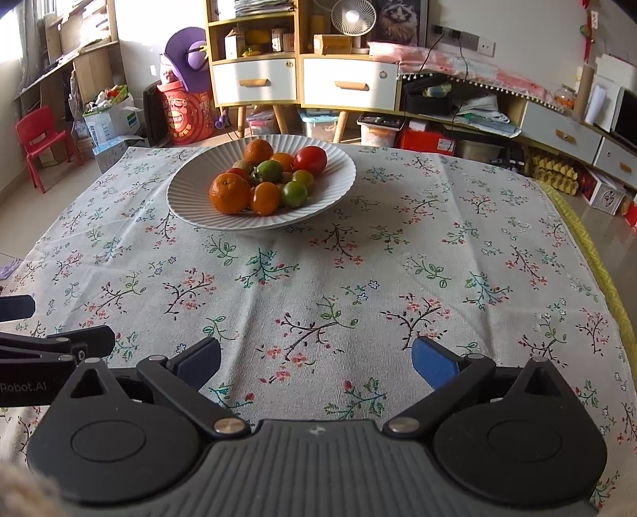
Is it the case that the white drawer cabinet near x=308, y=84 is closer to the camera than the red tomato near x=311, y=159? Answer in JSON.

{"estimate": false}

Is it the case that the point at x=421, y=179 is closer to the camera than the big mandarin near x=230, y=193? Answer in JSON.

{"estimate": false}

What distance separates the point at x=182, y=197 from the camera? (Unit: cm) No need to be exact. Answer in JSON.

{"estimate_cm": 29}

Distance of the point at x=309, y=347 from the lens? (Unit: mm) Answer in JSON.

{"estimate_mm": 202}

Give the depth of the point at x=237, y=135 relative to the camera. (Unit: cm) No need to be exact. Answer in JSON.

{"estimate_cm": 123}

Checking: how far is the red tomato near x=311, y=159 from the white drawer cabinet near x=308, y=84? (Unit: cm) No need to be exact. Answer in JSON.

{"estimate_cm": 89}

